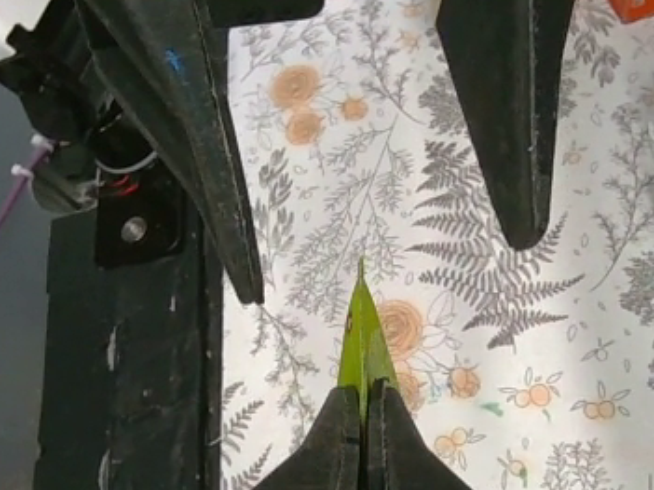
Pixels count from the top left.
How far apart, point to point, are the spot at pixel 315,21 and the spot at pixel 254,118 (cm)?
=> Roughly 9.5 centimetres
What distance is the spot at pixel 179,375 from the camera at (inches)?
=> Roughly 19.1 inches
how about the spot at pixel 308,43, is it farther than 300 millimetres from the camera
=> Yes
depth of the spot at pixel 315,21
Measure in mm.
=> Roughly 588 millimetres
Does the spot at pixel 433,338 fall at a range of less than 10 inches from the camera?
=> No
